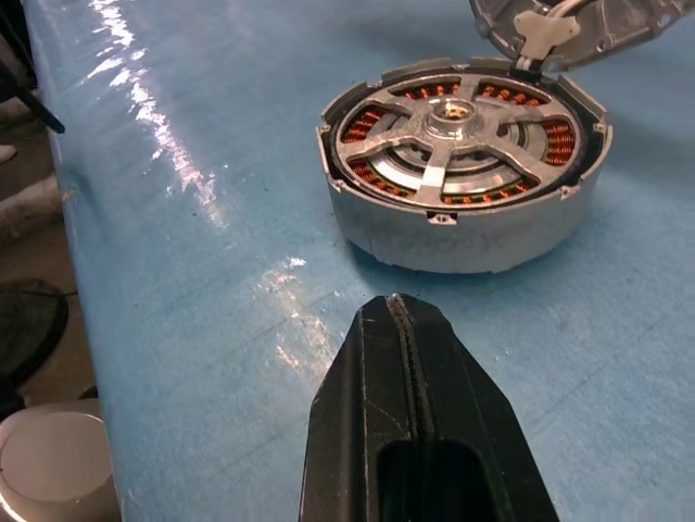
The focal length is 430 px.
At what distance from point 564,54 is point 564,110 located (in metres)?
0.024

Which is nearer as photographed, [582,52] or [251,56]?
[582,52]

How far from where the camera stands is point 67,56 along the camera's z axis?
36.1 cm

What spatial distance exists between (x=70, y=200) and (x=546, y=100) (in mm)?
230

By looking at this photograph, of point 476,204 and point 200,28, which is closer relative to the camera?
point 476,204

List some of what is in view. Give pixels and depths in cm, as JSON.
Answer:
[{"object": "spoked rotor", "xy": [463, 136], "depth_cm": 15.2}]

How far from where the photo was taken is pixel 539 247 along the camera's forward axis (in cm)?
13.8

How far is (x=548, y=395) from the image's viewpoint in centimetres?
12.1

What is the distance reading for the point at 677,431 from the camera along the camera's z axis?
0.363 ft

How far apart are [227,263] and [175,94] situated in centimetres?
16.5

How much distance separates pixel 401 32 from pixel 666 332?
24.5 centimetres

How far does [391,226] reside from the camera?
0.449ft

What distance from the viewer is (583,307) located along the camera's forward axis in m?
0.137

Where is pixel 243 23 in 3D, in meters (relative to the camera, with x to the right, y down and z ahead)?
(-0.080, -0.190, 0.339)

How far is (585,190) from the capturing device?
13.2 cm

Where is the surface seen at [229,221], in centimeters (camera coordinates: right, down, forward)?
(-5.0, -1.8, 18.7)

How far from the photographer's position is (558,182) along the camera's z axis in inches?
5.24

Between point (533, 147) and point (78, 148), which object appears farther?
point (78, 148)
